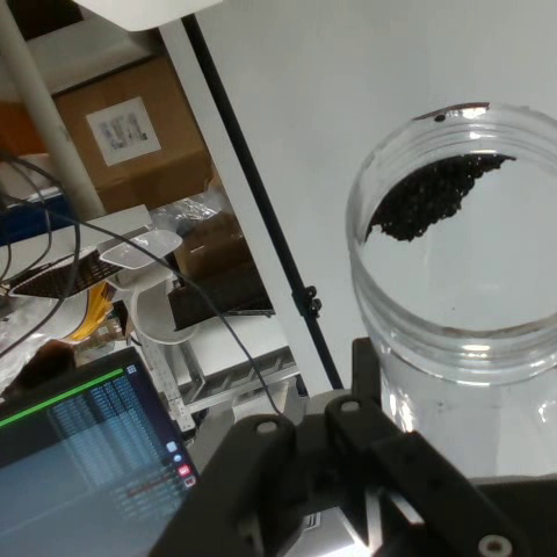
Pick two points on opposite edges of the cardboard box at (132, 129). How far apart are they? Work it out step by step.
Actual size ≈ 23.7 cm
Endpoints: (110, 75), (163, 203)
Size in pixels = √((163 − 110)² + (203 − 75)²) = 139 px
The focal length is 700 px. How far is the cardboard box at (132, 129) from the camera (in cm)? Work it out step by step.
Depth = focal length × actual size ÷ size in pixels = 700 × 23.7 ÷ 139 = 119.4 cm
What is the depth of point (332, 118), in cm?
105.9
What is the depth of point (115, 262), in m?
1.53
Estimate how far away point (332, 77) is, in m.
1.04
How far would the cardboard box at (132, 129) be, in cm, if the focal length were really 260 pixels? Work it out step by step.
Depth = focal length × actual size ÷ size in pixels = 260 × 23.7 ÷ 139 = 44.3 cm
